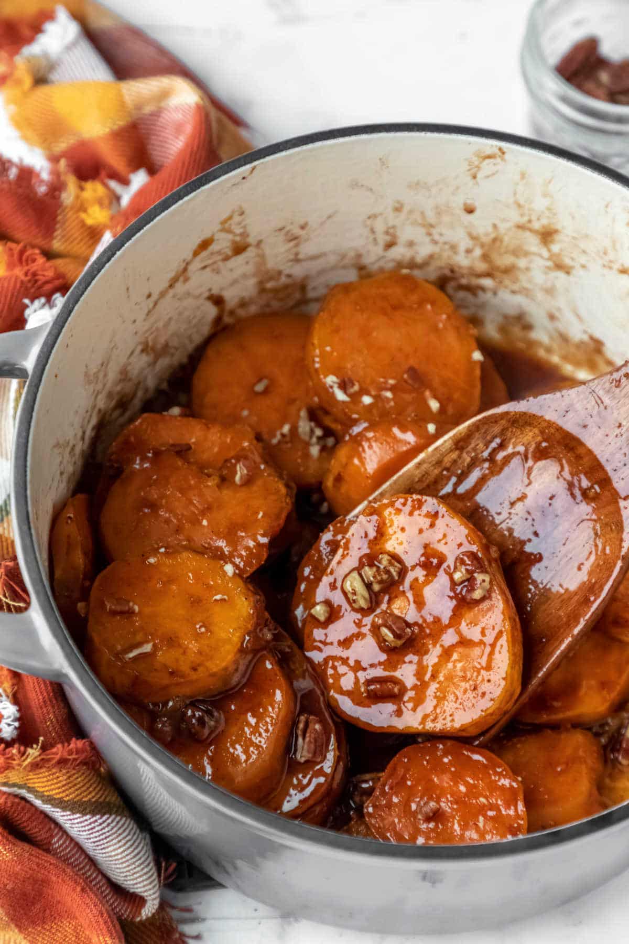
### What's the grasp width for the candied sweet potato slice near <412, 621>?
6.0 cm

